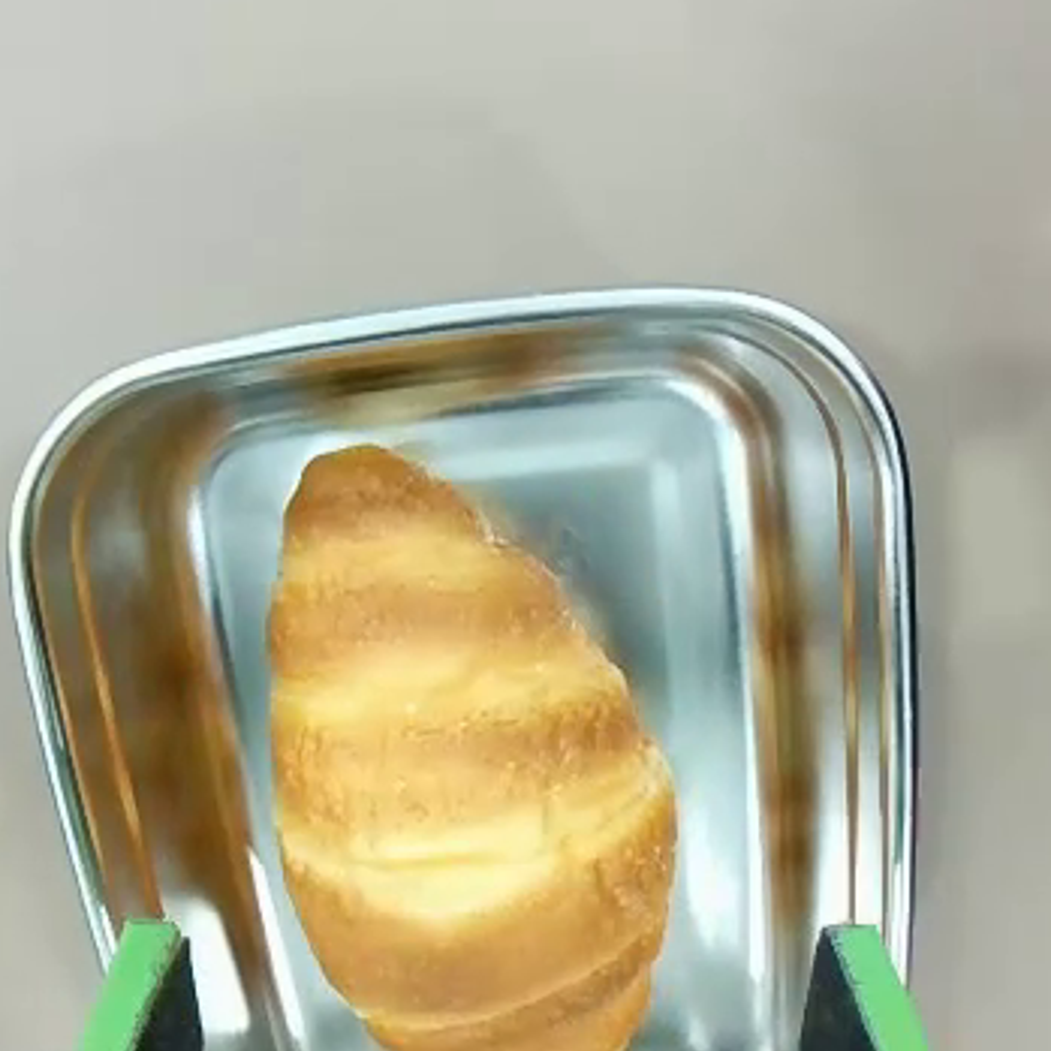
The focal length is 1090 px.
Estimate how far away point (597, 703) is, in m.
0.172
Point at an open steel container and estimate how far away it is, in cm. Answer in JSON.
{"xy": [856, 504], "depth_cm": 15.5}
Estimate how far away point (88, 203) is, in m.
0.186
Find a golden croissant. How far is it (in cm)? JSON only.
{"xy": [468, 787], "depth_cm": 16.4}
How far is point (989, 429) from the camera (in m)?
0.195
